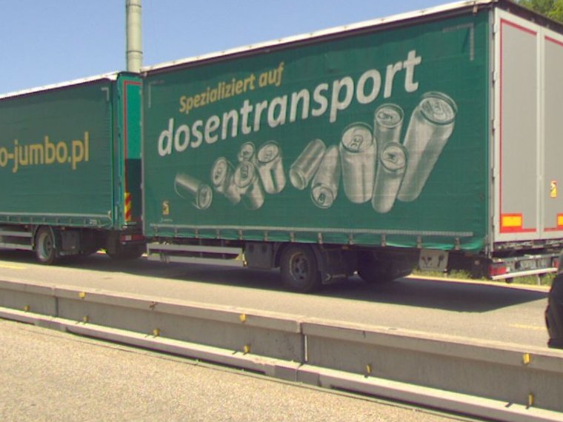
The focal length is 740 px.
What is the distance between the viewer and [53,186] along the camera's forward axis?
1706cm

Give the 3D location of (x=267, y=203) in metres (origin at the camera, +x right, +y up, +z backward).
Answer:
(-0.22, 0.13, -12.12)

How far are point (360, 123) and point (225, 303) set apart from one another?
3.25 meters

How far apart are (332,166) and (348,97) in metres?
1.04

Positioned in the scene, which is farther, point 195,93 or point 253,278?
point 253,278

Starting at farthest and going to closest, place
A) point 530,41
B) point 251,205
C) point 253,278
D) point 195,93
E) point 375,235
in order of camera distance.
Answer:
point 253,278 > point 195,93 > point 251,205 > point 375,235 > point 530,41

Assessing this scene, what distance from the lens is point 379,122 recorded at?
10407mm

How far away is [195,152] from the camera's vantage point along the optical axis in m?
13.4

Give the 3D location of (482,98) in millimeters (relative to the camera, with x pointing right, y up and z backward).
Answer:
(2563, 1396, -9191)

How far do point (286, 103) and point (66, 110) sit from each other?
6843 mm

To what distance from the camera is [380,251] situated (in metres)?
10.8

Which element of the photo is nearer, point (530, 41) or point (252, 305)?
point (530, 41)

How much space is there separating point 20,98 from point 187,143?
6466 mm

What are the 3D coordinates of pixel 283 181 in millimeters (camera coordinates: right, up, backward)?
(40, 464, -11860)

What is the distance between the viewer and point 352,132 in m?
10.8

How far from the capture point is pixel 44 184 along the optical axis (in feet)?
57.2

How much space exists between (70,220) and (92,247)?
3.00 ft

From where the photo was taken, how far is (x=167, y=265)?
1790 centimetres

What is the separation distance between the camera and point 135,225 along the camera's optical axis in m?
14.9

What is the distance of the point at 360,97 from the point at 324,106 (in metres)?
0.69

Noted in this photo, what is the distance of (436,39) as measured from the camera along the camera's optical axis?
31.8 feet

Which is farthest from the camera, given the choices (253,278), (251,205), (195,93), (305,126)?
(253,278)

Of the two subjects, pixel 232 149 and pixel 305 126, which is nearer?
pixel 305 126
